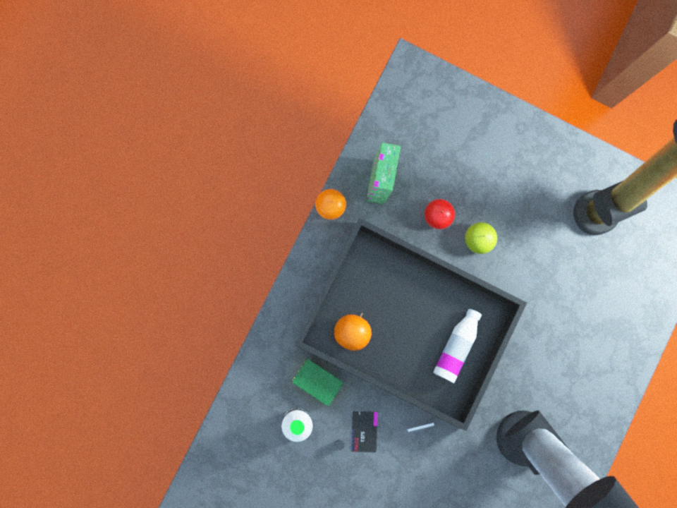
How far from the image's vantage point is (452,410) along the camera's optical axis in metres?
2.073

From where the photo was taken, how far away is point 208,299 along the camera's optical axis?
275.2cm

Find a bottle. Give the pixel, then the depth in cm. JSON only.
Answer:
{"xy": [458, 347], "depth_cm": 203.9}

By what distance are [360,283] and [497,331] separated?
12.54 inches

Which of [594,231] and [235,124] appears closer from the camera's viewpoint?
[594,231]

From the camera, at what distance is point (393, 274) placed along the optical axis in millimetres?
2098

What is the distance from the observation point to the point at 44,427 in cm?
268.9

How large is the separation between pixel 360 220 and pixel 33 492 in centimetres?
132.0

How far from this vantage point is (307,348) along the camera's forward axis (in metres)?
1.999

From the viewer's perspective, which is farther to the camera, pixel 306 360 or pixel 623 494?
pixel 306 360

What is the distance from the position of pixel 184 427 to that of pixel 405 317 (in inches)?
36.22

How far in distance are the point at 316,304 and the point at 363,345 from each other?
13.1 cm

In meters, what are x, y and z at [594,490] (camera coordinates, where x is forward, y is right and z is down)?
(1.312, 0.351, 0.324)

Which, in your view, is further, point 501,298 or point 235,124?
point 235,124

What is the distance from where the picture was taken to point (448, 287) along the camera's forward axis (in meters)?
2.102

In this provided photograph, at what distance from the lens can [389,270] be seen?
2099 mm

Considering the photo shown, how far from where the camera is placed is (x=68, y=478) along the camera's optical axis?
8.786 ft

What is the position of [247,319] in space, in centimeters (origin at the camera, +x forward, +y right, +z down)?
(275.2, -26.0, 18.7)
